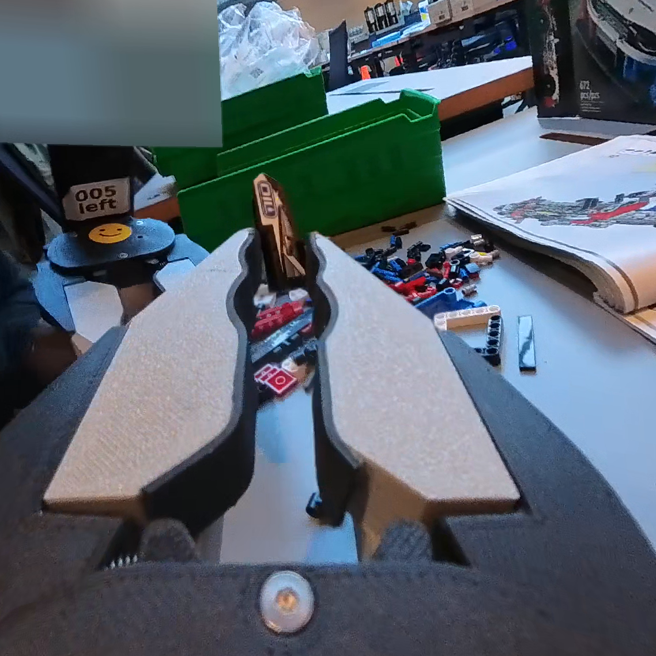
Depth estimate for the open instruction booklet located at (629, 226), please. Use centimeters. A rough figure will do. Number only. 30
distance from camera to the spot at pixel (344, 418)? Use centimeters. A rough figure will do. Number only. 8
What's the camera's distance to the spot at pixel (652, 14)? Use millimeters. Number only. 446
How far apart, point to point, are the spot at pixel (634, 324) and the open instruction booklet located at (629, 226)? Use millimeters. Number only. 76
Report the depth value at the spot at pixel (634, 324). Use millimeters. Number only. 258
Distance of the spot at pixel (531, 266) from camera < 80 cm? yep
